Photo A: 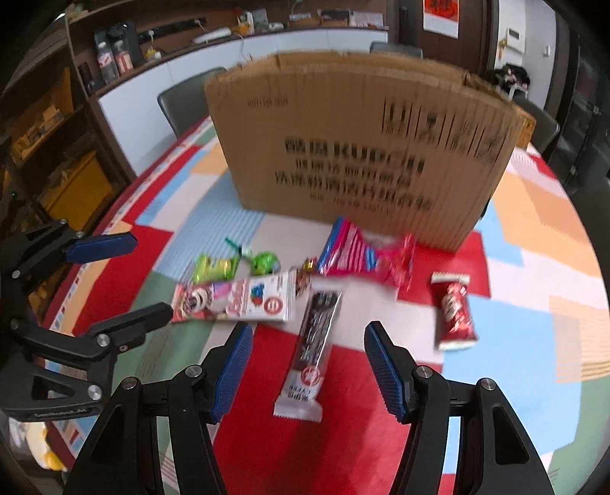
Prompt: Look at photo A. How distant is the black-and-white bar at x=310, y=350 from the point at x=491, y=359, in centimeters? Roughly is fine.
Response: Around 15 cm

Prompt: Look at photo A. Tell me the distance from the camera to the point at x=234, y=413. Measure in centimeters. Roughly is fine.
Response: Around 14 cm

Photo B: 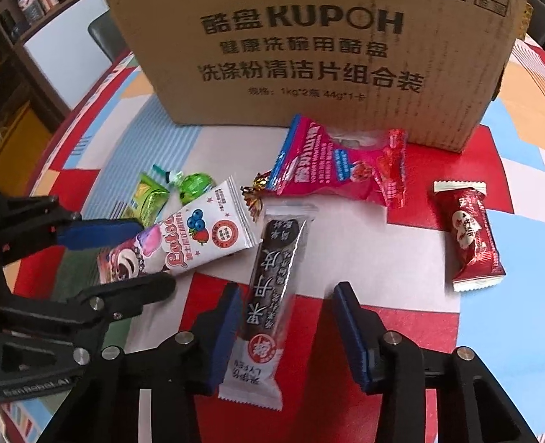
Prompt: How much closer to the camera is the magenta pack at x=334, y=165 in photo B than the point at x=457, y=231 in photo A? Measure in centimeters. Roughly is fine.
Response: 4 cm

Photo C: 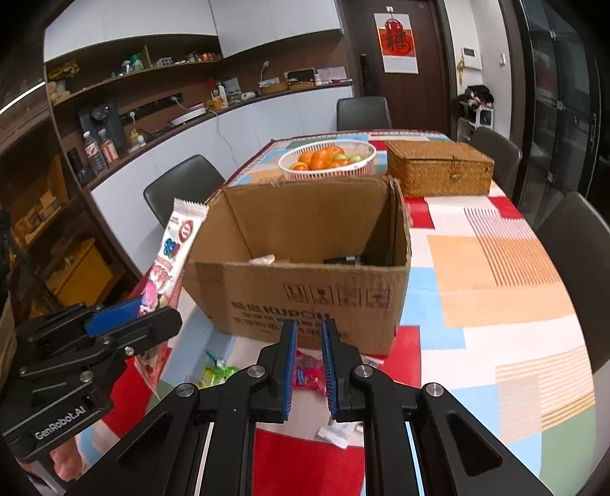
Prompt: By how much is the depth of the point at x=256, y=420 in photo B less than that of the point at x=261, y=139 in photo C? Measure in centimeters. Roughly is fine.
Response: 175 cm

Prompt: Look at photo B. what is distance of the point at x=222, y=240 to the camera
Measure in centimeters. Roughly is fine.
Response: Around 12 cm

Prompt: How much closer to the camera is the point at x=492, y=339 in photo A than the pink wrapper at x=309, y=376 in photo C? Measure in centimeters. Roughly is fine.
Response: 7 cm

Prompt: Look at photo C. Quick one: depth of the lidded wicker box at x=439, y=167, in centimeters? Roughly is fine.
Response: Around 42 cm

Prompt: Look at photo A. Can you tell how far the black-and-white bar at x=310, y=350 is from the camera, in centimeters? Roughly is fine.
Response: Around 15 cm

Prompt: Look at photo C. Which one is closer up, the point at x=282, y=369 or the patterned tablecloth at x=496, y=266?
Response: The point at x=282, y=369

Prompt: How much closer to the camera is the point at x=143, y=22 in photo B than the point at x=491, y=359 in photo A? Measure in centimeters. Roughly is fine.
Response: 3 cm

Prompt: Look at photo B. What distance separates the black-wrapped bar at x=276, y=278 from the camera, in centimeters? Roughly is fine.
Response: Around 12 cm

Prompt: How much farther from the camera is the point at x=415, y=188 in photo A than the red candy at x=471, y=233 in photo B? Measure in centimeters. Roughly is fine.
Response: 5 cm

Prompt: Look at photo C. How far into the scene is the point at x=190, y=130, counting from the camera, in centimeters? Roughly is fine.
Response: Around 111 cm

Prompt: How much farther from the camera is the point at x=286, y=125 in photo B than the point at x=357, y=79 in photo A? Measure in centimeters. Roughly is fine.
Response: 7 cm

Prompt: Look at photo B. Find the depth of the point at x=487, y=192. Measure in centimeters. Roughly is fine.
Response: Around 13 cm

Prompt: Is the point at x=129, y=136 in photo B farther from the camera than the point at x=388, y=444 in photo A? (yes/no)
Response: Yes

